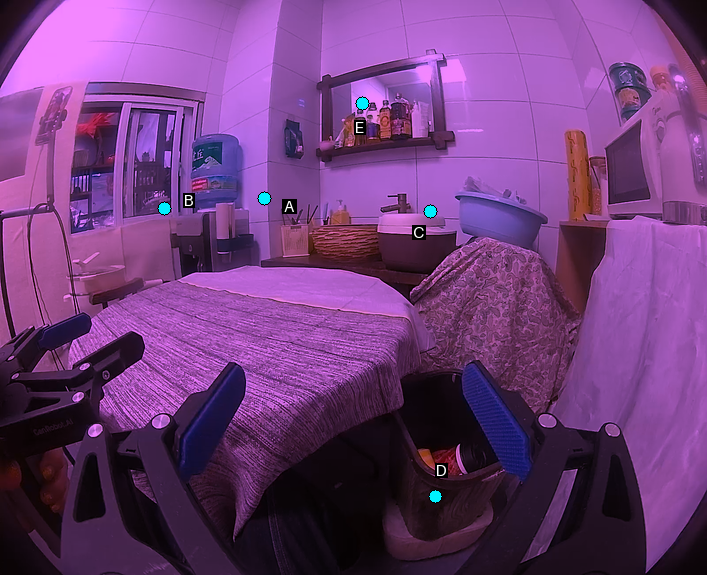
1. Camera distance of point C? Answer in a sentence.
The estimated depth of point C from the camera is 1.24 metres.
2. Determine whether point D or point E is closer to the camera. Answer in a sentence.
Point D and point E differ in depth, and the closer of them is point D.
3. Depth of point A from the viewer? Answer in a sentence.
Point A is at a depth of 1.24 metres.
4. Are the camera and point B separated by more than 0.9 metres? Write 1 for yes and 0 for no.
1
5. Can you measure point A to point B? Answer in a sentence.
As the crow flies, point A to point B is 0.64 metres.
